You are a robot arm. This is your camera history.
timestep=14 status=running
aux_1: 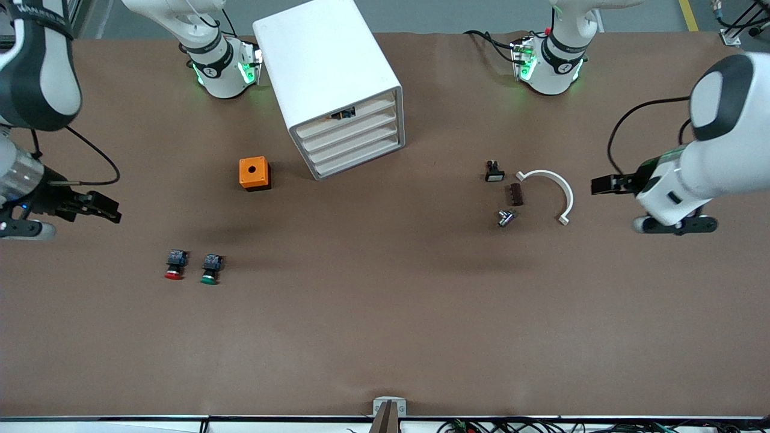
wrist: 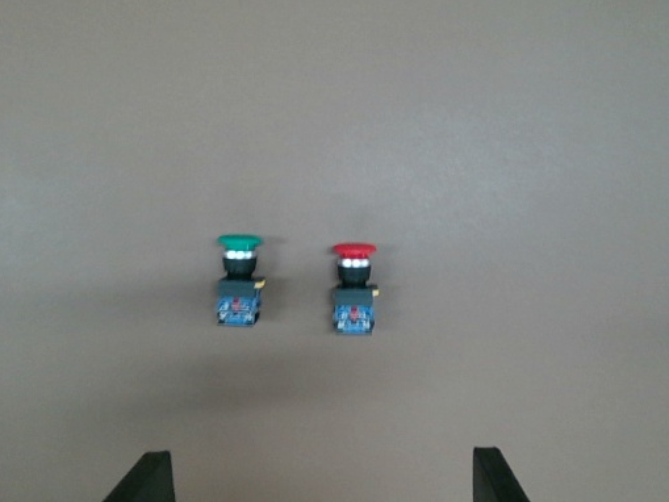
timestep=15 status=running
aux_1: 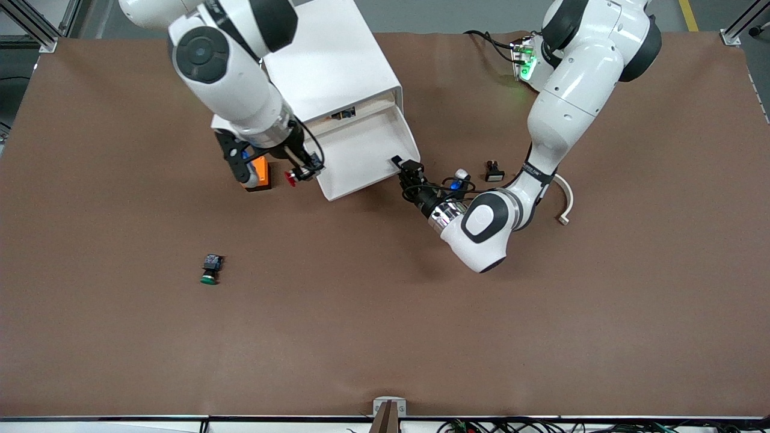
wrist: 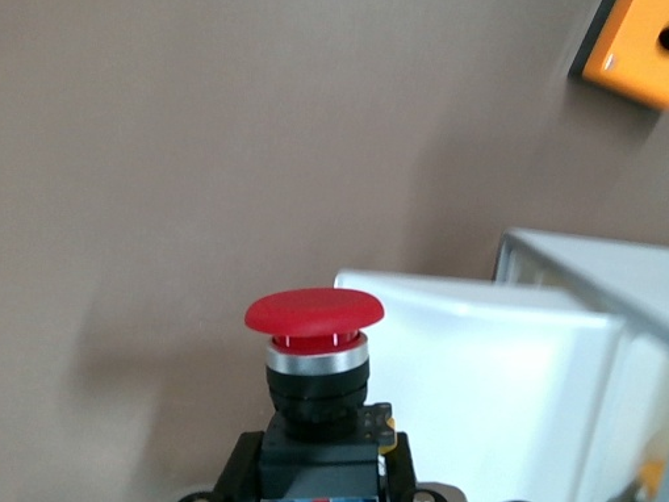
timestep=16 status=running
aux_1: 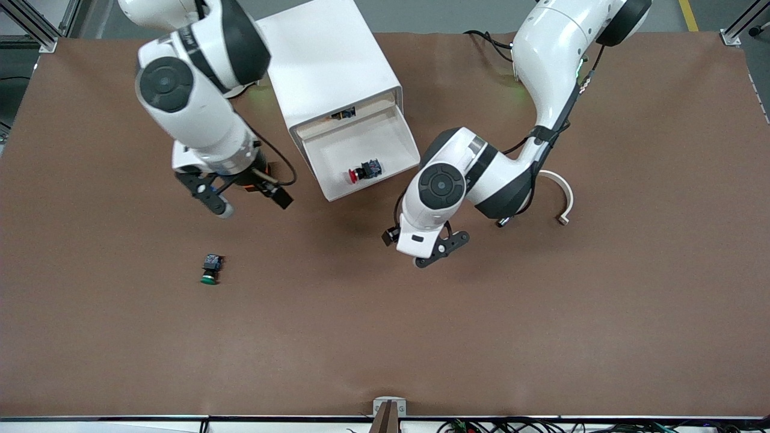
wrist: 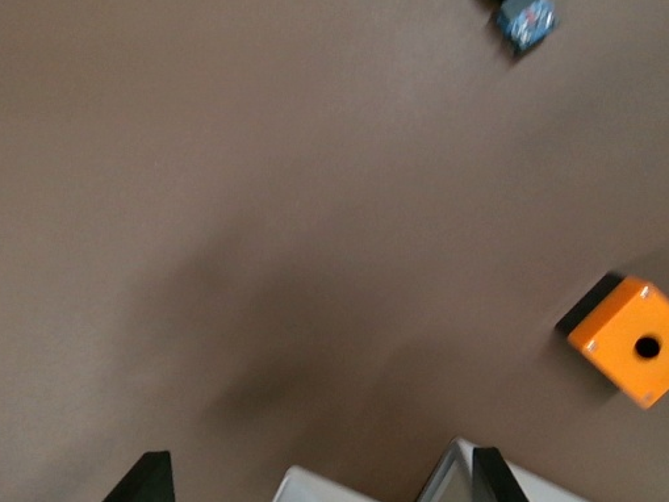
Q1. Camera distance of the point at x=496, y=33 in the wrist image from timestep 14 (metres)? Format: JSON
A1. {"answer_m": 0.446}

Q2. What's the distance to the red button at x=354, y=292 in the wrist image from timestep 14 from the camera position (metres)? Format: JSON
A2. {"answer_m": 0.439}

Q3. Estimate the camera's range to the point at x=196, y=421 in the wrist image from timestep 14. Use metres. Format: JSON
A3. {"answer_m": 0.478}

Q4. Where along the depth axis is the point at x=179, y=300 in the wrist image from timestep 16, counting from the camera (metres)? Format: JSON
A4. {"answer_m": 0.477}

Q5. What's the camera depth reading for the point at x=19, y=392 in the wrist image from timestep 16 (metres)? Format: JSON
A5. {"answer_m": 0.502}

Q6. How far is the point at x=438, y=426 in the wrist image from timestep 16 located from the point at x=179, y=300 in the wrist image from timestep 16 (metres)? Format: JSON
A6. {"answer_m": 0.272}

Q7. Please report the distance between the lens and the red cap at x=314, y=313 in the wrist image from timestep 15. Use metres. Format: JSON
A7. {"answer_m": 0.142}

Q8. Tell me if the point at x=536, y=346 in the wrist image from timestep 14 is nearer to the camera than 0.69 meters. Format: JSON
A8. {"answer": true}

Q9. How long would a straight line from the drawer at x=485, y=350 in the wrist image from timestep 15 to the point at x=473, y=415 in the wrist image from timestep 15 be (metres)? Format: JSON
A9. {"answer_m": 0.044}

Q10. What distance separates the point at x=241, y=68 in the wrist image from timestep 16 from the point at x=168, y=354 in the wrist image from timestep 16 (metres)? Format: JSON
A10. {"answer_m": 0.268}

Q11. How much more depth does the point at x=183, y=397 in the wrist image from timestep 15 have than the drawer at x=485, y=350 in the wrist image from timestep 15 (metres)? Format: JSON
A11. {"answer_m": 0.230}

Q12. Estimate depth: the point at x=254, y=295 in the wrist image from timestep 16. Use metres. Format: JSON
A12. {"answer_m": 0.471}

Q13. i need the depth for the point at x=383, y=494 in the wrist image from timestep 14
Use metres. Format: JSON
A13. {"answer_m": 0.473}

